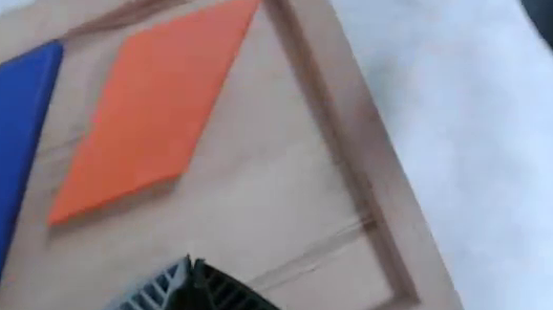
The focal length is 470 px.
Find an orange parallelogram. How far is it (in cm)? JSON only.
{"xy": [164, 82], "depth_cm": 11.5}
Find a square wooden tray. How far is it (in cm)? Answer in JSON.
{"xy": [295, 200], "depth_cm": 12.6}
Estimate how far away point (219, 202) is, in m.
0.124
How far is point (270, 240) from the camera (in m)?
0.127
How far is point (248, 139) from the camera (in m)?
0.123
